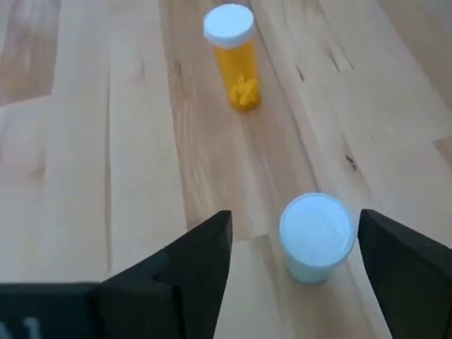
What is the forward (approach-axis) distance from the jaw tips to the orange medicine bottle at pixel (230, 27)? That'd be 72 millimetres.
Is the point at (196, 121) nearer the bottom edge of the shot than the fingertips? No.
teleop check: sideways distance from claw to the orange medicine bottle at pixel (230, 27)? About 31 millimetres to the left.
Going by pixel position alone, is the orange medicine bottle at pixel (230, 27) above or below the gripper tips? In the picture, the orange medicine bottle at pixel (230, 27) is above the gripper tips.
